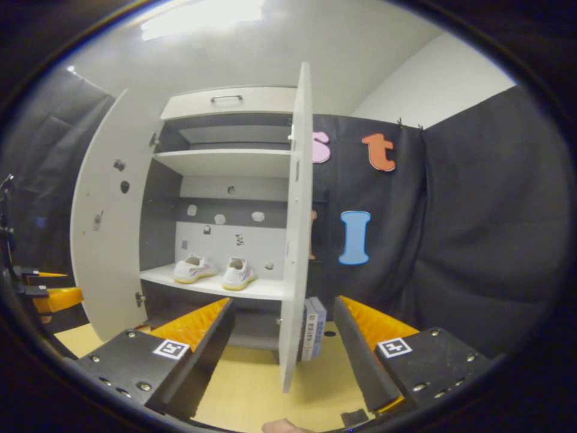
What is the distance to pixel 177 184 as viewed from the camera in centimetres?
72.8

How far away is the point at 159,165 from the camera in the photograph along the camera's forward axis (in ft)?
1.87

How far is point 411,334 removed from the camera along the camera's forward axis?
72 mm

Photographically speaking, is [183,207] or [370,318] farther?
[183,207]

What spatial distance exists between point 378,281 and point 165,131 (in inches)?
50.60

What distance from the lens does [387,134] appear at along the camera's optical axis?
1005 millimetres

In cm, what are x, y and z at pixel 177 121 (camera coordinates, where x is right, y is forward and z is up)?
(-40.5, 54.0, 39.8)

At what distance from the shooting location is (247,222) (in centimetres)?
76.6

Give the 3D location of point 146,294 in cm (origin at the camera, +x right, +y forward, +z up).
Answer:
(-48.8, 47.7, -30.3)

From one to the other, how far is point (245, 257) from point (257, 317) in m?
0.28

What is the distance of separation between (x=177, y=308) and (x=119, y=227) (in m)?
0.45

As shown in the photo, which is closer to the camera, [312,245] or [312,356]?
[312,356]

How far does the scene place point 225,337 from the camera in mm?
104

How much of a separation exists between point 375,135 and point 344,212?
0.60 meters

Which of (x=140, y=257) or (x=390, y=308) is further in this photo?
(x=390, y=308)

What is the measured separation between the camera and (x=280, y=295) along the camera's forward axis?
47.8 cm

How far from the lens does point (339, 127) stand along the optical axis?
1042 millimetres
